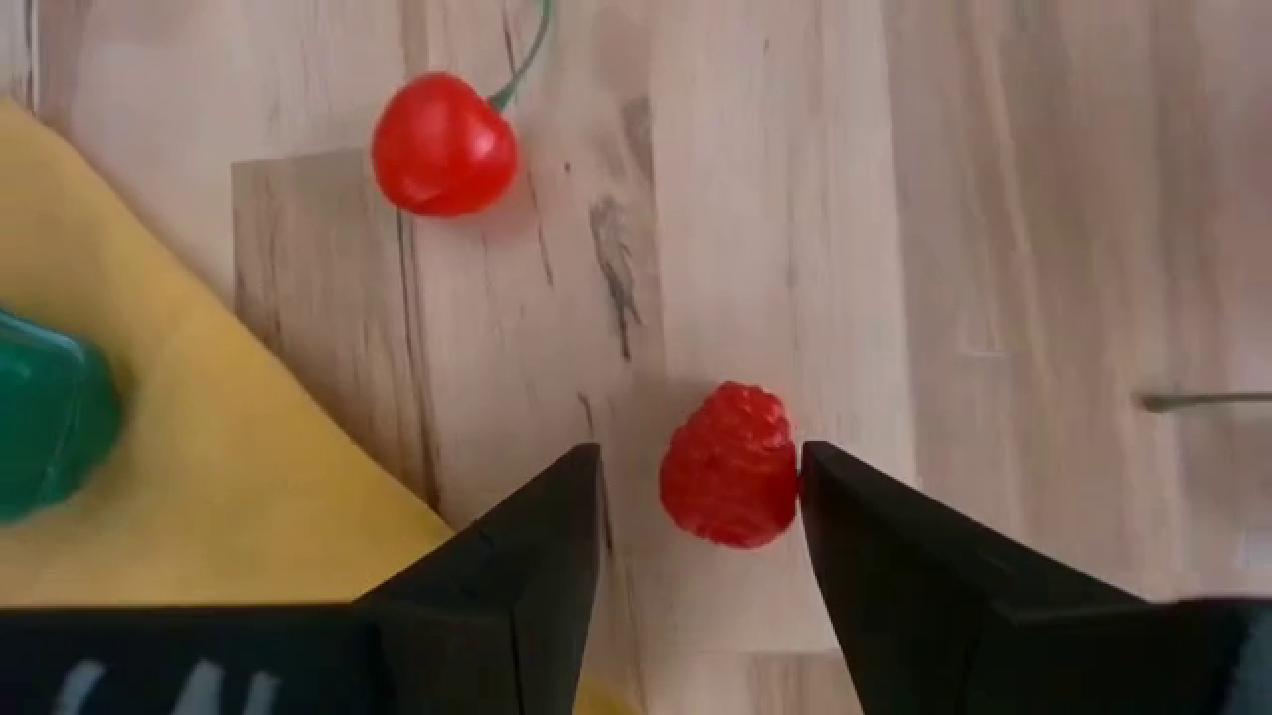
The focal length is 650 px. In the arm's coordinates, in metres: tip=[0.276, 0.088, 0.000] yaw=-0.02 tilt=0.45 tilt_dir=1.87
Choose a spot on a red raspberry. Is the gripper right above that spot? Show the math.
Red raspberry: pixel (726, 477)
Spot straight below the gripper: (709, 470)
Error right in the picture ≈ 0.003 m
Error up in the picture ≈ 0.000 m
Picture right, in the arm's axes = (cos(yaw), sin(yaw)) = (cos(-0.02), sin(-0.02)) = (1.000, -0.020)
Picture up, in the arm's axes = (-sin(yaw), cos(yaw)) = (0.020, 1.000)
Move = error right × picture right + error up × picture up = 0.003 × (1.000, -0.020) + 0.000 × (0.020, 1.000) = (0.003, 0.000) m
Goal = tip + move = (0.276, 0.088) + (0.003, 0.000) = (0.279, 0.088) m
Length of the move = √(0.003² + 0.000²) = 0.003 m
Lined up (within 0.02 m)? 0.003 < 0.02, so yes
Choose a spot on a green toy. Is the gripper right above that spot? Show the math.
Green toy: pixel (60, 404)
Spot straight below the gripper: (709, 470)
Error right in the picture ≈ -0.106 m
Error up in the picture ≈ 0.011 m
Picture right, in the arm's axes = (cos(yaw), sin(yaw)) = (cos(-0.02), sin(-0.02)) = (1.000, -0.020)
Picture up, in the arm's axes = (-sin(yaw), cos(yaw)) = (0.020, 1.000)
Move = error right × picture right + error up × picture up = -0.106 × (1.000, -0.020) + 0.011 × (0.020, 1.000) = (-0.106, 0.013) m
Goal = tip + move = (0.276, 0.088) + (-0.106, 0.013) = (0.170, 0.101) m
Length of the move = √((-0.106)² + 0.013²) = 0.107 m
Lined up (within 0.02 m)? 0.107 ≥ 0.02, so no
